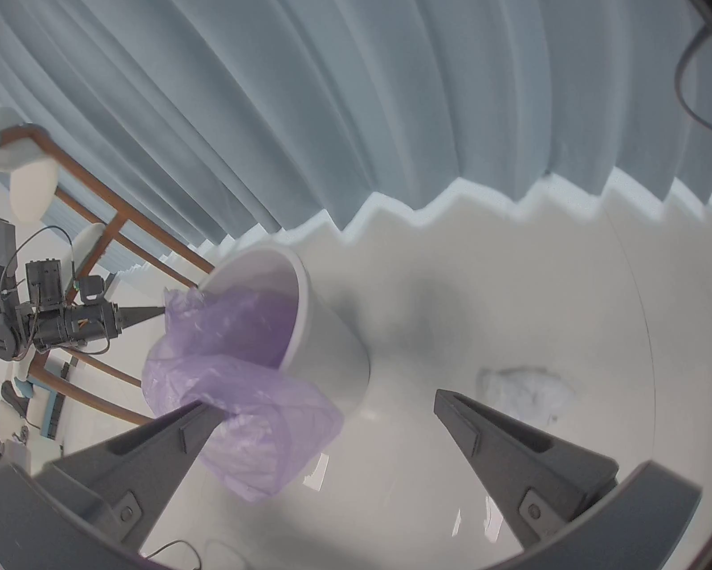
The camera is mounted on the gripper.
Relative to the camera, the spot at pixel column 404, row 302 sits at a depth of 42.9 cm.
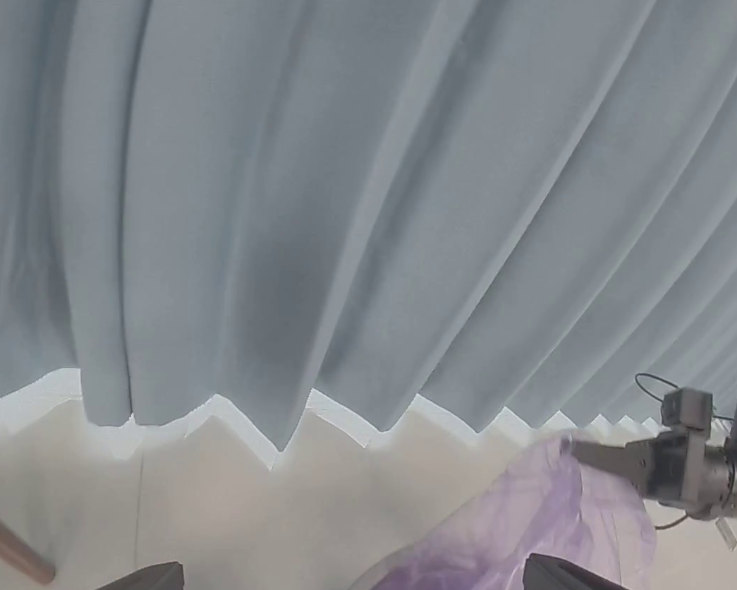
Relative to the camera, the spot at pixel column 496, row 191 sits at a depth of 40.5 cm.
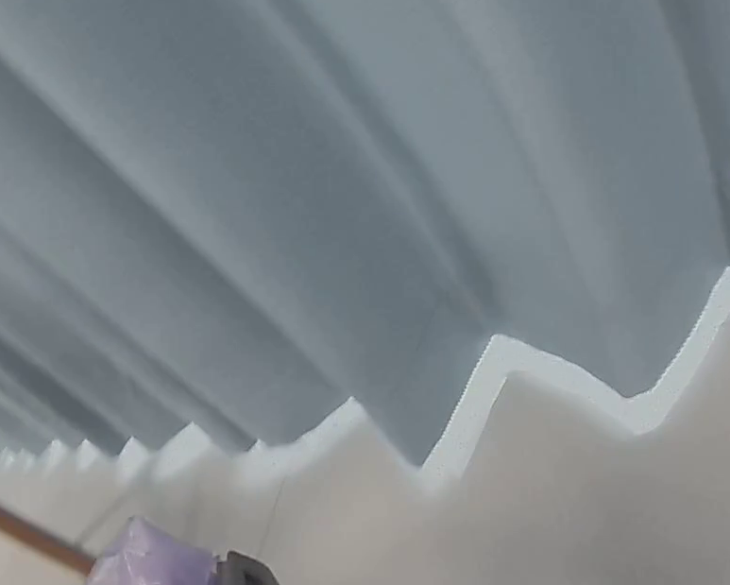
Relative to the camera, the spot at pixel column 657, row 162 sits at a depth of 28.5 cm.
